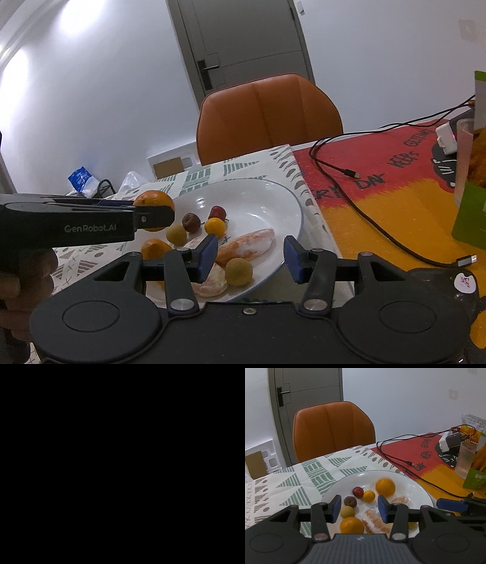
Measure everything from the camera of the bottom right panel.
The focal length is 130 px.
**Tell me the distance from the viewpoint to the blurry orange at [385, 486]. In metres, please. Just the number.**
0.258

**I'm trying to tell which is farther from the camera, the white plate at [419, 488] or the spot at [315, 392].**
spot at [315, 392]

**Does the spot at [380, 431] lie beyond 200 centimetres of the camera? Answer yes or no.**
No

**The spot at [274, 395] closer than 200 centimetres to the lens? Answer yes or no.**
Yes

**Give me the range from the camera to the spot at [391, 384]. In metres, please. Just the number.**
0.854

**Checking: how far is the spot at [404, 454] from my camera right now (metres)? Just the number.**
0.466

